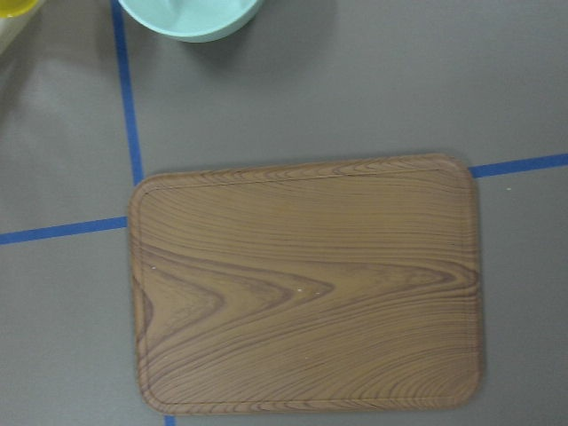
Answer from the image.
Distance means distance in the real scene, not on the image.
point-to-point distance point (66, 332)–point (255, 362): 17.9 cm
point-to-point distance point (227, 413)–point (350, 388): 11.0 cm
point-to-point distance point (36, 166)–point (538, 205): 45.0 cm
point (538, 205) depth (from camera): 35.0 cm
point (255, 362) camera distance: 35.9 cm
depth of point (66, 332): 38.2 cm
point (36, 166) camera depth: 38.5 cm
